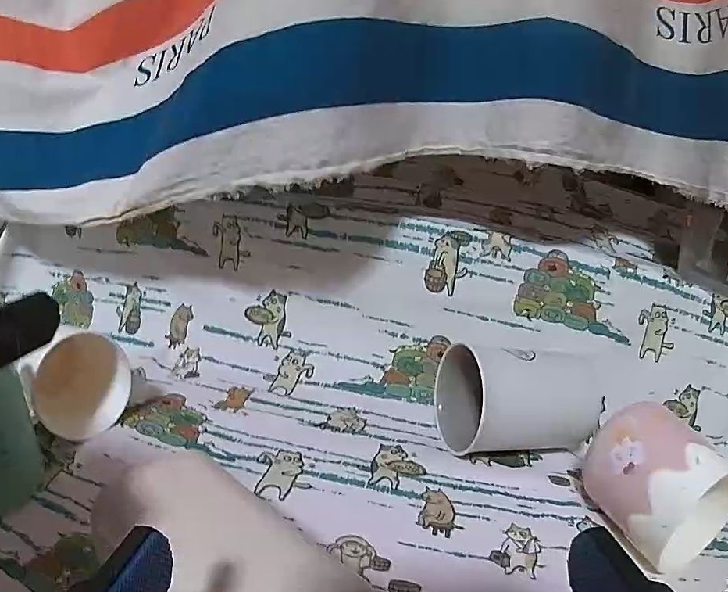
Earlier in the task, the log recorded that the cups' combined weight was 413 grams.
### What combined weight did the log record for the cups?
The log recorded a combined weight of 413 grams.

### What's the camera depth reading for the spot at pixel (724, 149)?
The estimated depth of the spot at pixel (724, 149) from the camera is 29.1 cm.

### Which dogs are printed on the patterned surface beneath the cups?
The printed animals are cartoon cats, not dogs.

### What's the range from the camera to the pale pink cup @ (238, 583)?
The pale pink cup @ (238, 583) is at a depth of 13.2 cm.

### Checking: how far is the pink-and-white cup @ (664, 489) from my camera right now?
The camera depth at the pink-and-white cup @ (664, 489) is 21.5 cm.

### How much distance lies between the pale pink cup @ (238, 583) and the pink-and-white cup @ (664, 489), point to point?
Going straight from the pale pink cup @ (238, 583) to the pink-and-white cup @ (664, 489) covers 22.8 cm.

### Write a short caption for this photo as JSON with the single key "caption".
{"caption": "Cups lying on a cartoon-print surface beside a striped cloth"}

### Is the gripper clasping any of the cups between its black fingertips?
No, none of the cups is held between the black fingertips.

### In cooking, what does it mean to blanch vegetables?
It means briefly boiling them and then cooling them quickly, usually in ice water.

